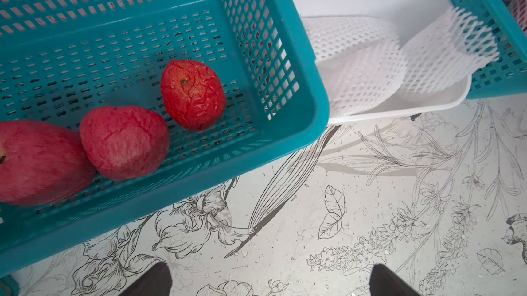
Operator: the move, not forward, that aims the claw at the teal basket at (85,38) in centimetres?
Robot: Left by 22.4cm, then up by 9.7cm
Operator: distance from camera to the teal basket at (85,38) in centimetres?
Robot: 24.9cm
